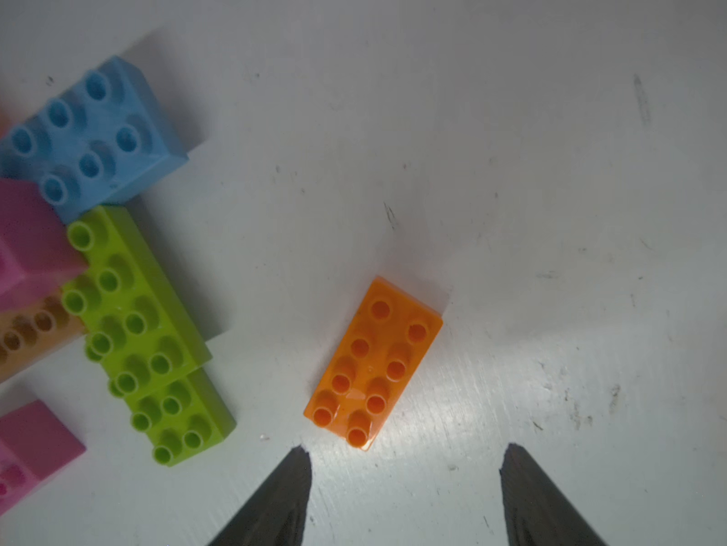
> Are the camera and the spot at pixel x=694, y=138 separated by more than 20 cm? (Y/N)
N
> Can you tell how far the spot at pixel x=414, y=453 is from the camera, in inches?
5.5 in
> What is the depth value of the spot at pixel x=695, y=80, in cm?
10.7 cm
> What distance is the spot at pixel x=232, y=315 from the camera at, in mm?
134 mm
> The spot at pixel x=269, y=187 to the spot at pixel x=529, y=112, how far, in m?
0.103 m
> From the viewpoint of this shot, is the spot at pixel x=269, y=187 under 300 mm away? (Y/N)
Y
